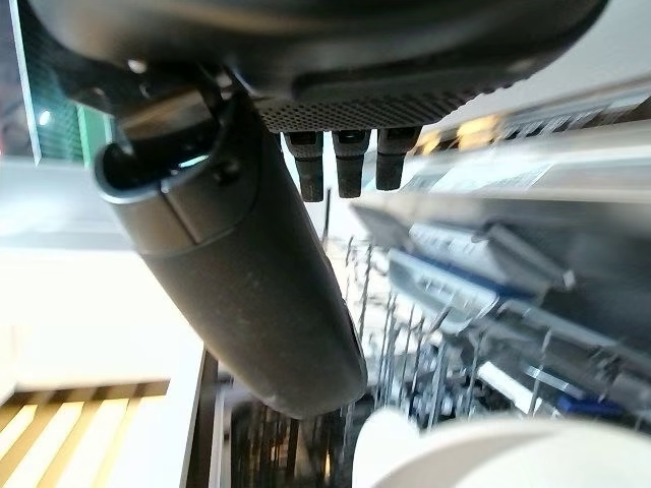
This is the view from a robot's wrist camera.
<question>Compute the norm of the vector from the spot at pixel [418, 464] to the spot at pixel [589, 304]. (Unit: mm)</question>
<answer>166 millimetres.</answer>
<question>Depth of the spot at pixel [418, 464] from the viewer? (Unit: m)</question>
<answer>0.146 metres.</answer>
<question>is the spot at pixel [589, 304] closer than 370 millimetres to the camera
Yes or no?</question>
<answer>Yes.</answer>
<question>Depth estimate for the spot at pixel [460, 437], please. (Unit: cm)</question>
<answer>14.1 centimetres.</answer>
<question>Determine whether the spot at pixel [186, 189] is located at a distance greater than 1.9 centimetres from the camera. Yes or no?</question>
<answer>Yes.</answer>
